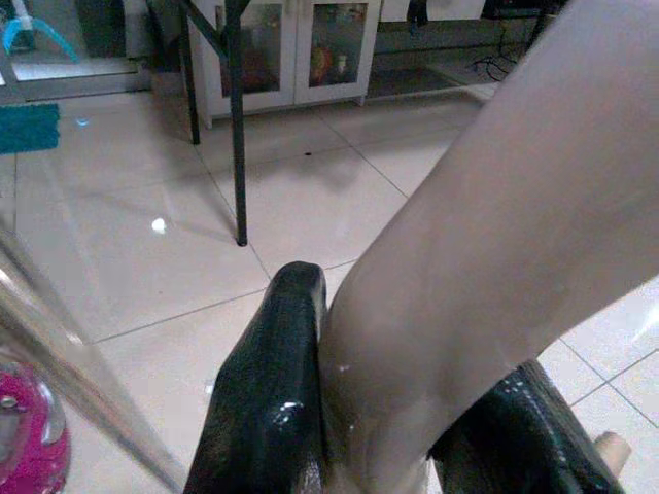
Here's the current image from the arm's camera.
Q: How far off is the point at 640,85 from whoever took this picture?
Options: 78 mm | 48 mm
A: 48 mm
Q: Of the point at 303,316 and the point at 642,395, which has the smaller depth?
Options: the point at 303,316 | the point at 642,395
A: the point at 303,316
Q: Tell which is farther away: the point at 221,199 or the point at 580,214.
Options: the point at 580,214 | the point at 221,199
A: the point at 221,199
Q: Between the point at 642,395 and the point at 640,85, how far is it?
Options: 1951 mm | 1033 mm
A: 1033 mm
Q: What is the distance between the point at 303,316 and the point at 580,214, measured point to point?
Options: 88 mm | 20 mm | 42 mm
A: 42 mm
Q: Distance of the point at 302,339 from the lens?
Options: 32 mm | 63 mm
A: 63 mm
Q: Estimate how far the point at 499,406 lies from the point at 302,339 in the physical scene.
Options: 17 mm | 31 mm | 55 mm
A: 31 mm
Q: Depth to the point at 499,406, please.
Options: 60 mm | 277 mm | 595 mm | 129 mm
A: 60 mm
